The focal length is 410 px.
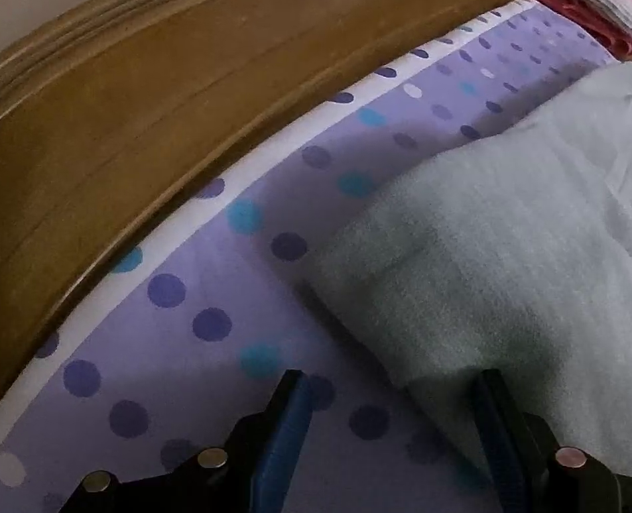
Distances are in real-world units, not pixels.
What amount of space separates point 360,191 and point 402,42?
0.15m

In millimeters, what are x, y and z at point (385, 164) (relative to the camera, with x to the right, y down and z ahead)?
(31, -43, 184)

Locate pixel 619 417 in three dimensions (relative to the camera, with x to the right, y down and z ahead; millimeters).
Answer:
(96, 52, 97)

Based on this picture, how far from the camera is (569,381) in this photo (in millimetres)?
102

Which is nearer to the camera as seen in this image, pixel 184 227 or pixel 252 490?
pixel 252 490

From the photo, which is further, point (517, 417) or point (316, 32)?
point (316, 32)

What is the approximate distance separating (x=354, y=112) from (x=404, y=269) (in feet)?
0.35

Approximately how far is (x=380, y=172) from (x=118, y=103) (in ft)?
0.38

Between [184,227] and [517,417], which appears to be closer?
[517,417]

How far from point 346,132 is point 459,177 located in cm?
7.6

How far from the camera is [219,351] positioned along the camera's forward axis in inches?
5.40

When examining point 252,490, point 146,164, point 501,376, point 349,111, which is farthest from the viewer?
point 349,111

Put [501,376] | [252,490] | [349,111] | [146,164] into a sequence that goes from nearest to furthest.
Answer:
1. [252,490]
2. [501,376]
3. [146,164]
4. [349,111]

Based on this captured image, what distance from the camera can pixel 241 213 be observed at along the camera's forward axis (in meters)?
0.16

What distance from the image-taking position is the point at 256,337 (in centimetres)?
14.1

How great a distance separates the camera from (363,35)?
0.22m

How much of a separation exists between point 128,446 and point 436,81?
0.24m

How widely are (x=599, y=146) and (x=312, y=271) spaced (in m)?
0.21

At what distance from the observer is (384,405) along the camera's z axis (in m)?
0.13

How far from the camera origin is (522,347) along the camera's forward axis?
0.11m

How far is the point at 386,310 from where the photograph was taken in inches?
4.90

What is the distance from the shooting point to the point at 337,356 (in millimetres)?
140

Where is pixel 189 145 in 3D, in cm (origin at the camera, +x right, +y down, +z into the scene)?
(-5.2, -4.4, 15.5)
